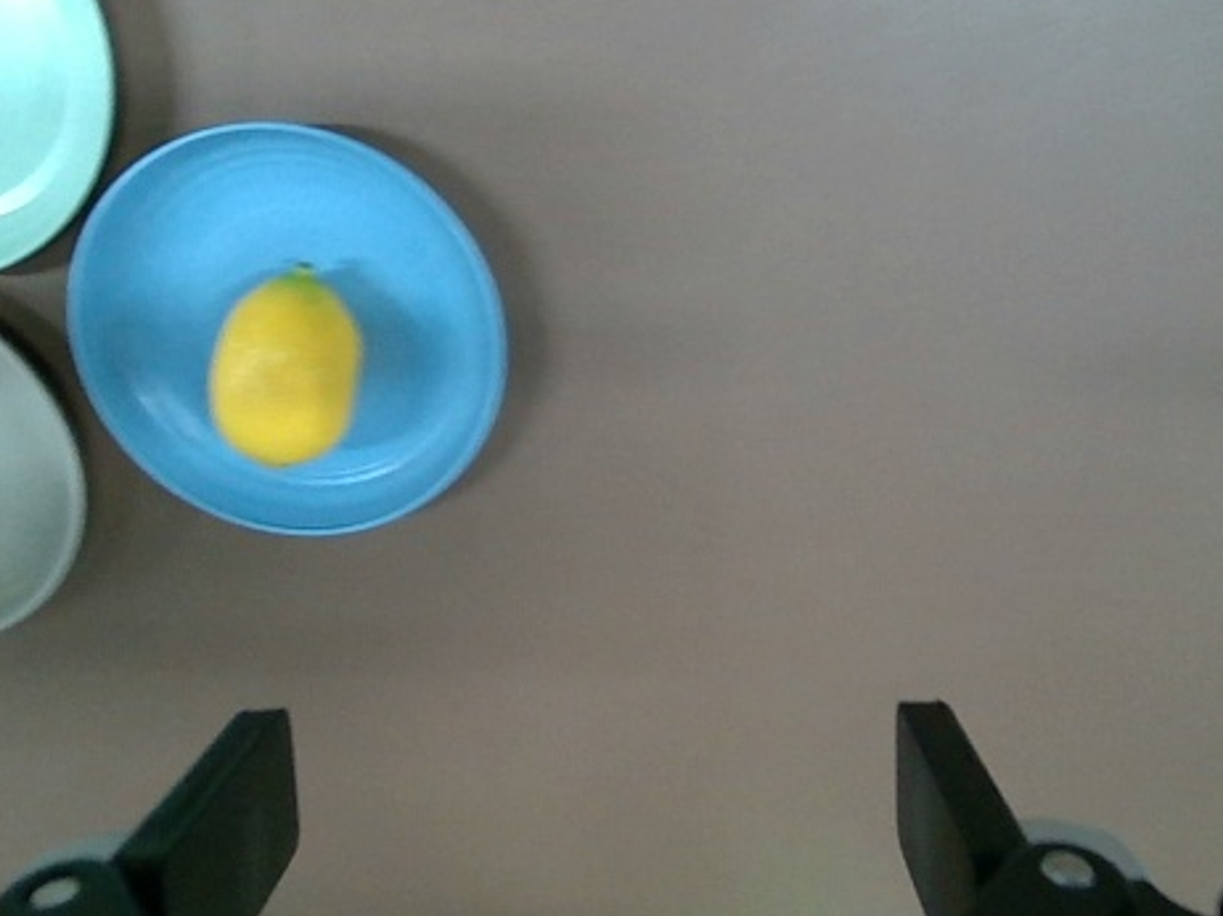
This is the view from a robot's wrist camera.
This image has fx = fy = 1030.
[request] If you had to point to where the lemon is, would you point right or left of centre?
[reply] Left
[request] With x increasing rightward, is the step dx from the image centre to the lemon positive?
[reply] No
[request] With only a small cloth at hand, which would be easier to cover completely, the blue plate at pixel column 414, row 276 or the lemon?
[reply] The lemon
[request] Is it a mistake to think the blue plate at pixel column 414, row 276 is larger in real life than the lemon?
[reply] No
